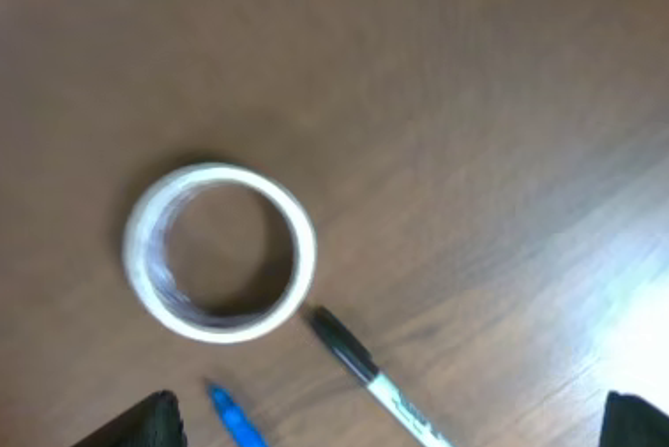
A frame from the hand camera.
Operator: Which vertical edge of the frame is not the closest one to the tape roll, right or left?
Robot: right
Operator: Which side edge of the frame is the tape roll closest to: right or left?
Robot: left
